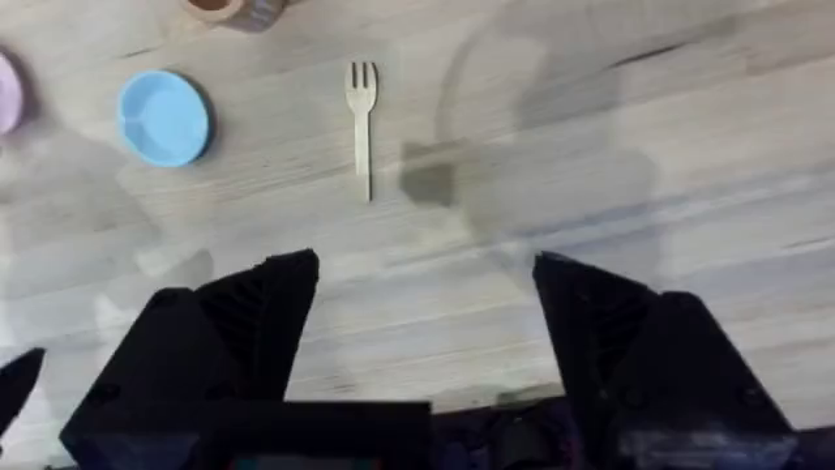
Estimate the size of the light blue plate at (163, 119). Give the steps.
True span ≈ 7.9 cm
Edge pixels: (163, 71), (163, 166)
Span in the image = 166 - 71 = 95 px
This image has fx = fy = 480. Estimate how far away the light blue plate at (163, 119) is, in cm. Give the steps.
Depth = focal length * true span / span in the image = 480 * 7.9 / 95 = 39.9 cm
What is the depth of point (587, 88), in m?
0.365
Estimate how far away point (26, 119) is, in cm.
42.2
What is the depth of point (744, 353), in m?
0.408
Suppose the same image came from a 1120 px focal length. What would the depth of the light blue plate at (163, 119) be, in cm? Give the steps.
Depth = focal length * true span / span in the image = 1120 * 7.9 / 95 = 93.1 cm
